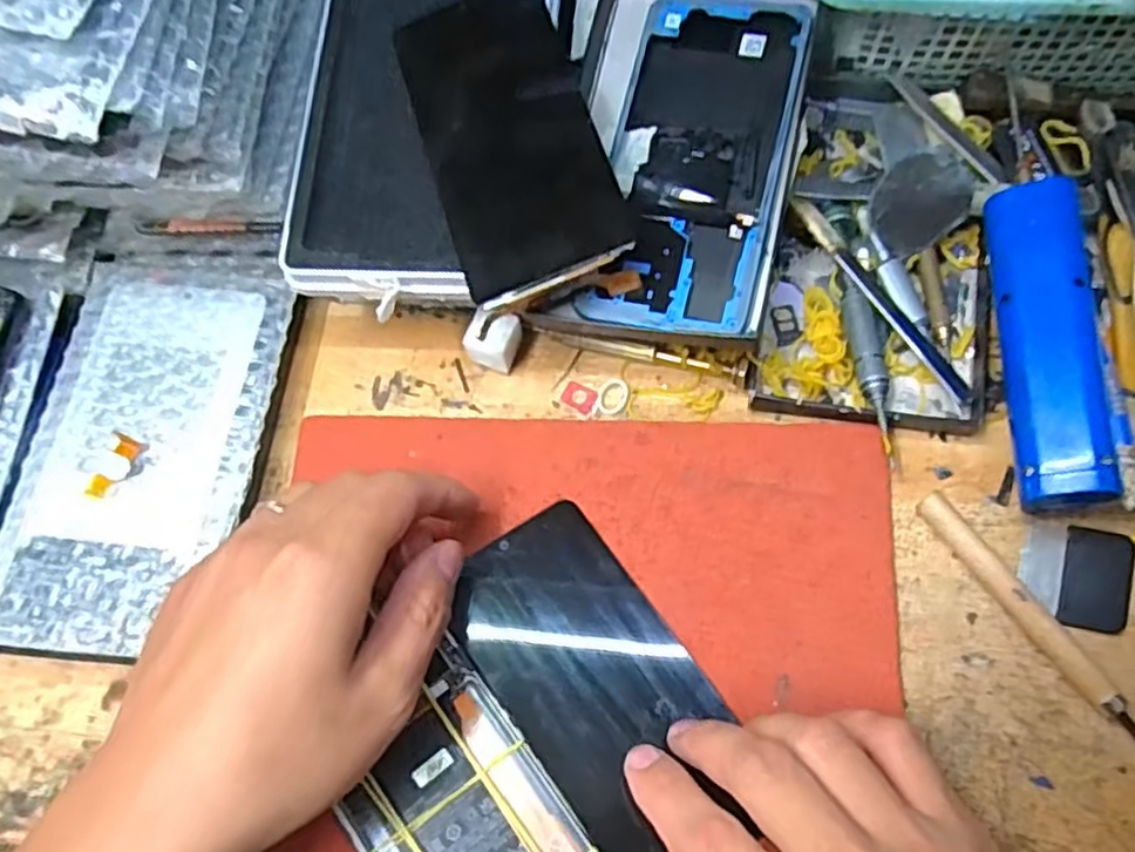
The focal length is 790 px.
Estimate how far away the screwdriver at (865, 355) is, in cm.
32.9
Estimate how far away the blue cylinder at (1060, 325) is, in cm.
30.9
